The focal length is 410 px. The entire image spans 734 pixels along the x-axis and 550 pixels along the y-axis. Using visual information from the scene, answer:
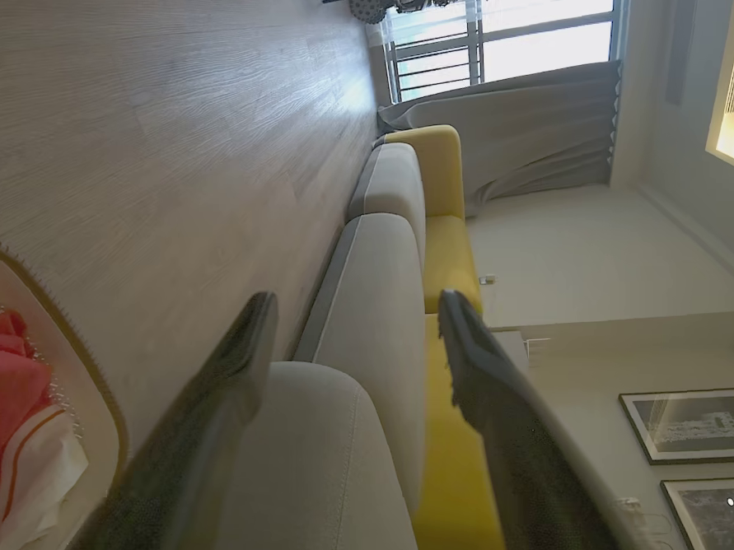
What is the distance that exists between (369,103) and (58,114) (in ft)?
9.299

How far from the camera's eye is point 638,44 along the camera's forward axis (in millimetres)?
3128

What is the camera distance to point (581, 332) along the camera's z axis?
2.364 metres

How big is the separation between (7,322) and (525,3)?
13.011 feet

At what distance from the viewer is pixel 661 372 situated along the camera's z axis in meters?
2.294

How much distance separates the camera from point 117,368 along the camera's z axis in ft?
1.952

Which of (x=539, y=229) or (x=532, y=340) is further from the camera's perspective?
(x=539, y=229)

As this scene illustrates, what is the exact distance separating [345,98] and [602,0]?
8.478 feet

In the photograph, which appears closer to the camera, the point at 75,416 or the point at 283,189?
the point at 75,416

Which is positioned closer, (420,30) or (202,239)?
(202,239)

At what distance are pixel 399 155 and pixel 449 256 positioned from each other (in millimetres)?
714

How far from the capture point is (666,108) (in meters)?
3.244

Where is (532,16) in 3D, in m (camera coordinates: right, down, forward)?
(1.386, -2.173, 3.236)

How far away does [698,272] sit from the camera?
8.418 feet

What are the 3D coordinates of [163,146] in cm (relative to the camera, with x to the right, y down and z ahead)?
(-37.2, -23.6, 72.4)

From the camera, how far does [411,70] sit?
349.7 cm

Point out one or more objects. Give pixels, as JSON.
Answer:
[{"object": "window", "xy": [502, 36]}]

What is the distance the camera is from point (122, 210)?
0.623 meters
